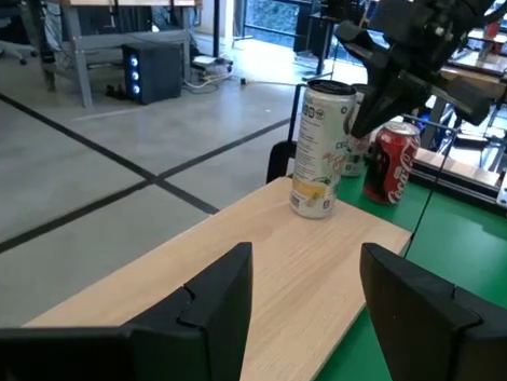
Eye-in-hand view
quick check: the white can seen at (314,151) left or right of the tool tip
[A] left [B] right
[B] right
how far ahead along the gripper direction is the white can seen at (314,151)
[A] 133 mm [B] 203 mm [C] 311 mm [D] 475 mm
[C] 311 mm
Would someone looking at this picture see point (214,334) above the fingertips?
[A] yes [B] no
[B] no
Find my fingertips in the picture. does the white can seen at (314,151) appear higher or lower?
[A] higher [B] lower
[A] higher
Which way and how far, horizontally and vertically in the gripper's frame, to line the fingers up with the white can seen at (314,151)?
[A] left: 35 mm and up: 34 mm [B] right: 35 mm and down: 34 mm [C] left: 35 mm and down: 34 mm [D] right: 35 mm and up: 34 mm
[B] right: 35 mm and down: 34 mm
